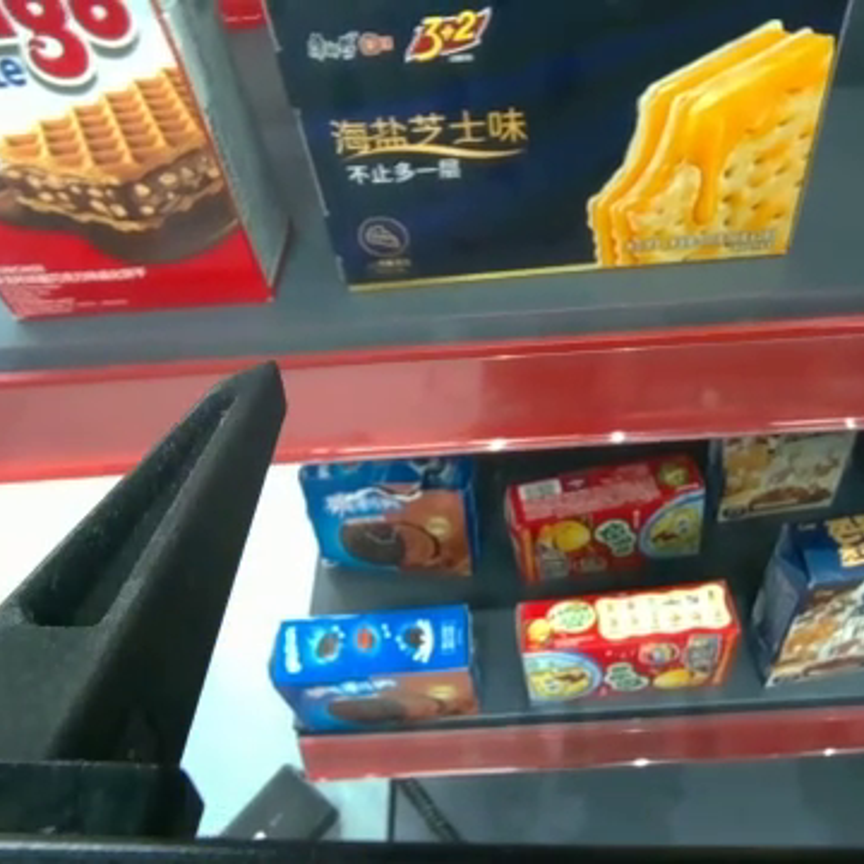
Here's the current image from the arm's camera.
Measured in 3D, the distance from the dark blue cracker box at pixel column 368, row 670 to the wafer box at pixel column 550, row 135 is 36.5 cm.
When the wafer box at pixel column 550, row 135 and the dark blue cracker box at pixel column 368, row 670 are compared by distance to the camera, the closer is the wafer box.
